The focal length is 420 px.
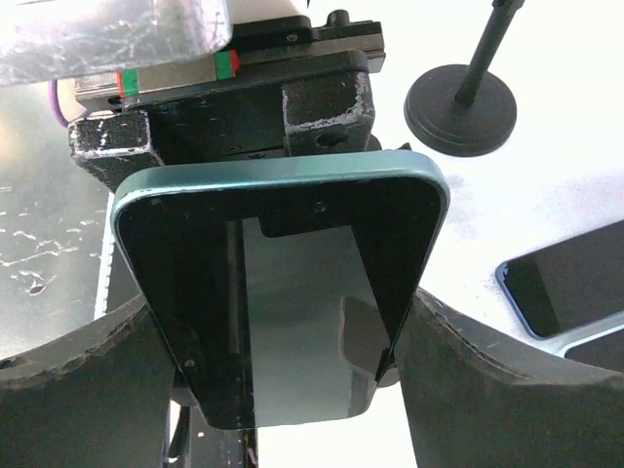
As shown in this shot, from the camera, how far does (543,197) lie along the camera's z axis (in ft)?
1.341

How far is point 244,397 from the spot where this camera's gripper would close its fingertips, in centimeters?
4.5

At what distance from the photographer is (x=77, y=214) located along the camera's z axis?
40.2 cm

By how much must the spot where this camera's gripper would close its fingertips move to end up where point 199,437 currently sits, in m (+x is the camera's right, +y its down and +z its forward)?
(-0.079, 0.142, 0.174)

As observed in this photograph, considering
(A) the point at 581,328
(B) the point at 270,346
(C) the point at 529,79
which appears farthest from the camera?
(C) the point at 529,79

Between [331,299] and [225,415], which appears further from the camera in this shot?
[225,415]

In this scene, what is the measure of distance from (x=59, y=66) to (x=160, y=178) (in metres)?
0.029

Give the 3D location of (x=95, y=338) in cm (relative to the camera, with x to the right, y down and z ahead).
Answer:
(-4.7, 2.3, 8.8)

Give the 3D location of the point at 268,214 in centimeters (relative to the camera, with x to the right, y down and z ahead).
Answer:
(-0.9, -0.4, 8.7)

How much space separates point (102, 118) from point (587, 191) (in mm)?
442

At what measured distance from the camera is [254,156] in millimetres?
137

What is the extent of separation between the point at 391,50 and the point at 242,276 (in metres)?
0.460

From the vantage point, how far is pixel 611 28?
0.499 meters

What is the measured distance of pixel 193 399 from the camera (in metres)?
0.147

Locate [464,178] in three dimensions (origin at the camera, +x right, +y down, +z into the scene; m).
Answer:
(0.148, -0.054, 0.419)

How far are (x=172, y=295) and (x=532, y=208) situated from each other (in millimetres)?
388

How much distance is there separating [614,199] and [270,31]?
1.397 ft

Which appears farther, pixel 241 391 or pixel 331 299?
pixel 241 391

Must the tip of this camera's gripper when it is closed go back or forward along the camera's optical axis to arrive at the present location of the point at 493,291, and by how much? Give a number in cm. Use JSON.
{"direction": "forward", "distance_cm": 22.3}

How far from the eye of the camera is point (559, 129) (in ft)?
1.447

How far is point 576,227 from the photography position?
1.298 feet

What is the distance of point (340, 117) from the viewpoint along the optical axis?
9.7 cm

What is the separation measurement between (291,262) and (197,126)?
0.046 metres

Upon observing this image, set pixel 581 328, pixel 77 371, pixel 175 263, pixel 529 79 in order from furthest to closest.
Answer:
pixel 529 79 > pixel 581 328 > pixel 175 263 > pixel 77 371

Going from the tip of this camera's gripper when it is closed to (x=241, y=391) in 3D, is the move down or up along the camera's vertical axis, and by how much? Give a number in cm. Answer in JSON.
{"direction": "down", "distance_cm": 3.8}

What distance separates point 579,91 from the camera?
461 millimetres

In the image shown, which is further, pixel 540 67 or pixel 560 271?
pixel 540 67
